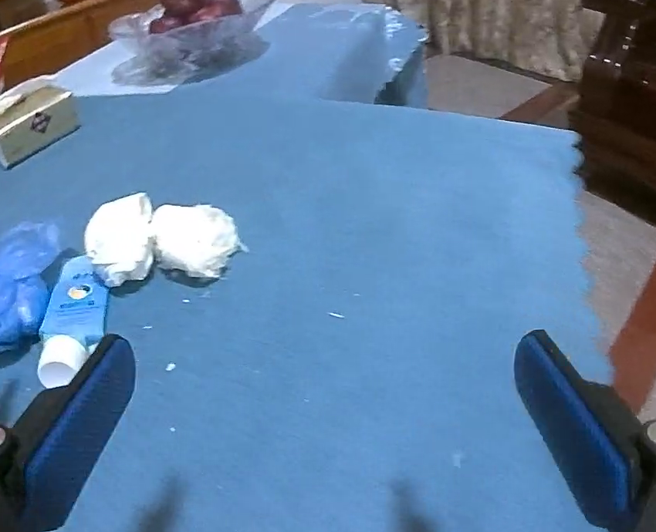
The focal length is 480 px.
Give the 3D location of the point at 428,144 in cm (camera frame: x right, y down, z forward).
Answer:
(9.1, -10.7, 40.9)

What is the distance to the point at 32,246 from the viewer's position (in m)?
0.292

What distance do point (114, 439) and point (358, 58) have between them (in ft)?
2.187

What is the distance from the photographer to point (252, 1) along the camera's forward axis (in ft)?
2.234

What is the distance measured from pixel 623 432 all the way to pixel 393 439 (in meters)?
0.163

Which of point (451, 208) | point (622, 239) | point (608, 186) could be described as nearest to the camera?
point (451, 208)

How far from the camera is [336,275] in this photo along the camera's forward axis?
30.8 centimetres

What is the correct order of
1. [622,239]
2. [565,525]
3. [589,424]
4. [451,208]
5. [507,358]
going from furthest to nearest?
[622,239] > [451,208] > [507,358] > [565,525] > [589,424]

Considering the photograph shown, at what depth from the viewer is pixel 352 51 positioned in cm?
68.7

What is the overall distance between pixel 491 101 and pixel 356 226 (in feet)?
5.158

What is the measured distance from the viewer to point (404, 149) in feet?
1.337

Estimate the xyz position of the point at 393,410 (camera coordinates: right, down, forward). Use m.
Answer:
(0.033, 0.074, 0.233)

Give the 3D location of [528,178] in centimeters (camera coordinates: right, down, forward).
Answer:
(16.8, -6.9, 36.7)

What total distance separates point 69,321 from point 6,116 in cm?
34.6

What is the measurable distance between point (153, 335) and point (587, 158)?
3.996 feet

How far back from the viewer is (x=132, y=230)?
0.970ft

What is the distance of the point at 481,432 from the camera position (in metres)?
0.219

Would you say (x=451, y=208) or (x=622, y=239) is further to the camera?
(x=622, y=239)

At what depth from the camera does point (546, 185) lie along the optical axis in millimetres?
361

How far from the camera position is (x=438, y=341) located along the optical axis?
0.264m

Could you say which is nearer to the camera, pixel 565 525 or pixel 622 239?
pixel 565 525

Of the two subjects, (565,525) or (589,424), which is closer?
(589,424)

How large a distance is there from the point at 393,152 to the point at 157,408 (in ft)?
0.944
